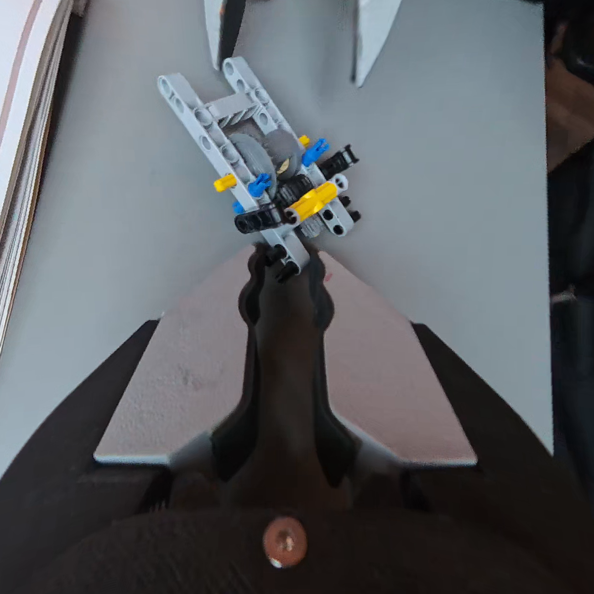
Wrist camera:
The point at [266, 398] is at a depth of 0.142 meters.
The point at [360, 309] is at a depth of 0.099 meters.
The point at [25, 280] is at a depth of 0.121 meters.
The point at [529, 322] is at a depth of 0.205 meters.
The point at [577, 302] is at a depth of 0.254 meters.
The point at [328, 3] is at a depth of 0.201 meters.
